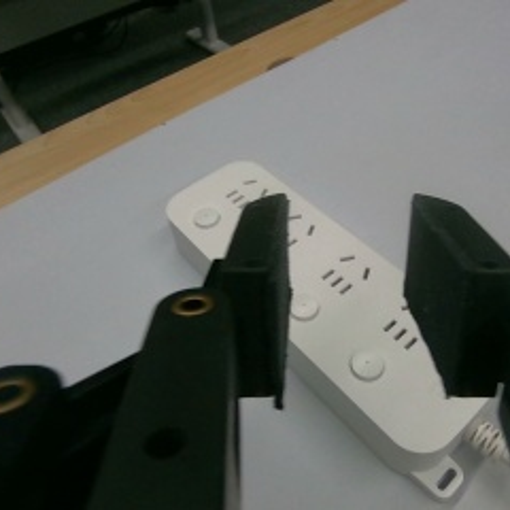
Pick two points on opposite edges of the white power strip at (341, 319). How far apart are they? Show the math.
Actual span ≈ 7.1 cm
Edge pixels: (293, 366), (394, 269)
Span in pixels = sqrt((394 - 293)^2 + (366 - 269)^2) = 140 px
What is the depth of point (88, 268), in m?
0.287
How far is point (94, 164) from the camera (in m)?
0.353
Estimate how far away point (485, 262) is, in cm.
8.1
